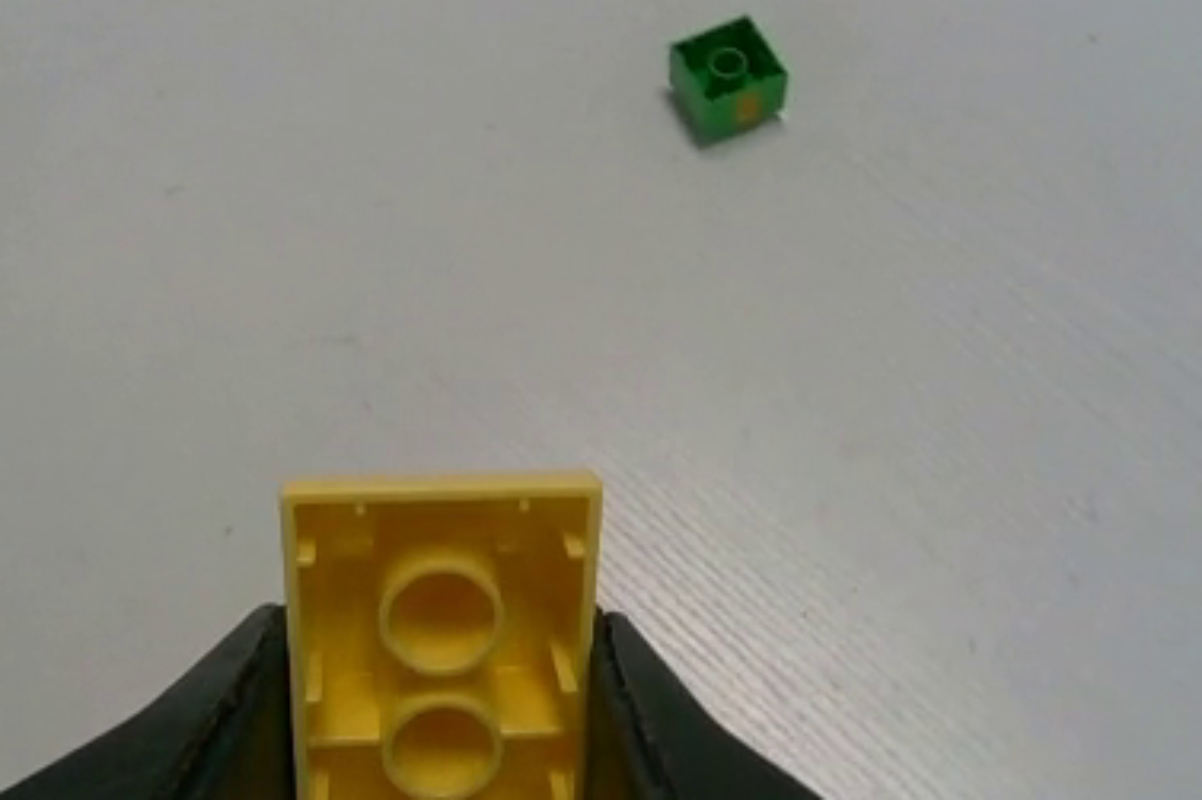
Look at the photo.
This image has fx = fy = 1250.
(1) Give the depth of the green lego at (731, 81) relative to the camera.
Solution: About 17.3 inches
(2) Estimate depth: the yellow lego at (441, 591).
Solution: About 5.2 inches
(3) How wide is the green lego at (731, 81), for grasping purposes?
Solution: About 1.5 inches
